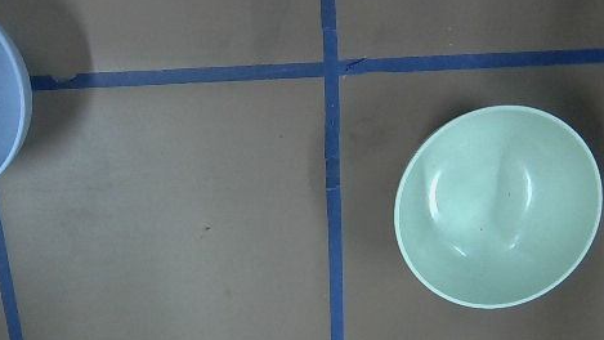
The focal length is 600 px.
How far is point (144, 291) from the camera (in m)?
0.450
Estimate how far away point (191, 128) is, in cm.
41.9
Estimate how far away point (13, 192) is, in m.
0.429
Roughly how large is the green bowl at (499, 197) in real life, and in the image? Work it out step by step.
Physical span ≈ 13.4 cm
Opposite edges: (423, 282), (574, 131)
Span in pixels = √((574 - 423)² + (282 - 131)²) = 214 px
